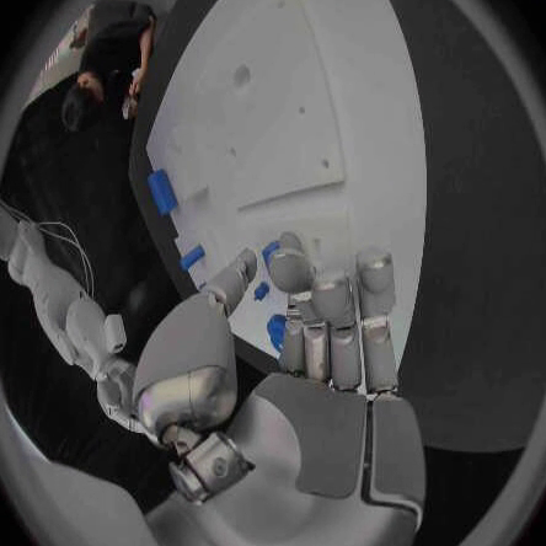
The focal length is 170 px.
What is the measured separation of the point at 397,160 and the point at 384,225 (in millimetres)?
36

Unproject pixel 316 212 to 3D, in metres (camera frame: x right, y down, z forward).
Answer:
(0.032, -0.036, 0.116)

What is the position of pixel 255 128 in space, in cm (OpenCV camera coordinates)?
(-1.4, -8.9, 11.0)

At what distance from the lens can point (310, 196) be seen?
0.119m

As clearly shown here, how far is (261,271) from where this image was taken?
0.186 metres

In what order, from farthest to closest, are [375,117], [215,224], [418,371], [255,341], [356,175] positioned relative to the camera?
[255,341], [215,224], [418,371], [356,175], [375,117]

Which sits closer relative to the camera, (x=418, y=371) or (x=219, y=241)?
(x=418, y=371)

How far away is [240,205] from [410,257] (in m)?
0.148

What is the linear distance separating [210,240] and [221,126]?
0.120 metres

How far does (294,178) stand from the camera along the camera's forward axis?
112 mm

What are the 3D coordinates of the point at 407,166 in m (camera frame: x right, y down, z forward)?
(0.080, -0.052, 0.072)

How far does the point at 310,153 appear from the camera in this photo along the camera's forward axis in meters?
0.097

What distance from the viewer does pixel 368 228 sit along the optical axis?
10.3cm

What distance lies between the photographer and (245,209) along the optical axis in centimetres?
16.4

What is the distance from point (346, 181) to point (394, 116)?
4.7 centimetres

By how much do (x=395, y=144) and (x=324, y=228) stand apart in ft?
0.219

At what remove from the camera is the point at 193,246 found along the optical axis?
0.255 m

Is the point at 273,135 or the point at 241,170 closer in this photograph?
the point at 273,135

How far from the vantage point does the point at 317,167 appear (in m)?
0.099

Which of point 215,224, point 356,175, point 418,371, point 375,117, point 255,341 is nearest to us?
point 375,117

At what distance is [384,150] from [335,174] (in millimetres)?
34

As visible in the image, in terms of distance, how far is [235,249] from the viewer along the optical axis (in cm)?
20.0

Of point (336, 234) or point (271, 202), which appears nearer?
point (336, 234)
